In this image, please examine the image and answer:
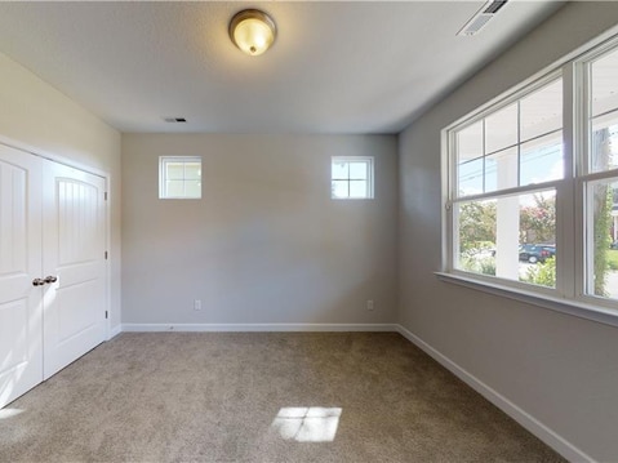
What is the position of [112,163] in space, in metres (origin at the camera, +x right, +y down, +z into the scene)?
(-2.41, -0.84, 3.22)

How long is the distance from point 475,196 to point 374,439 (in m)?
2.04

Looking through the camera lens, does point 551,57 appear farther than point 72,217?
No

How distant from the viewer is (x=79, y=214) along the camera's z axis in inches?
104

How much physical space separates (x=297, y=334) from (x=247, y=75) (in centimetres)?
288

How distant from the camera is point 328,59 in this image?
2.16m

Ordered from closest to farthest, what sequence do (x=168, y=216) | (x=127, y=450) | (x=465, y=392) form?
(x=127, y=450) < (x=465, y=392) < (x=168, y=216)

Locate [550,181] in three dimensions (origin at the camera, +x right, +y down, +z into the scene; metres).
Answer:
(1.48, -0.32, 2.07)

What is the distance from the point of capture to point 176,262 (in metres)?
3.50

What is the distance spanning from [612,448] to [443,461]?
2.54 ft

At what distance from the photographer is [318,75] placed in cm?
235

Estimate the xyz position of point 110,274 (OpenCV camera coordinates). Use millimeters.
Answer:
(-2391, 507, 3161)

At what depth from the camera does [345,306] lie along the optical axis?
12.6ft

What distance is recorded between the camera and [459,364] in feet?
9.01

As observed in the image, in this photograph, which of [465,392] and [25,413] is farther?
[465,392]

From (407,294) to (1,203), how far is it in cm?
398

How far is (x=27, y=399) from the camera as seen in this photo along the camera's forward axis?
6.31 ft

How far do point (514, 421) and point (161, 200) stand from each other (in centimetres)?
386

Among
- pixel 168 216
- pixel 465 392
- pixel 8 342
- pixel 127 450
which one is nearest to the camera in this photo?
pixel 127 450

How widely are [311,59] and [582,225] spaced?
6.38 ft

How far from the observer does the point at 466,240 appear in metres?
2.89

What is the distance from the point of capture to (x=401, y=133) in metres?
3.82

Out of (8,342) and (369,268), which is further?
(369,268)
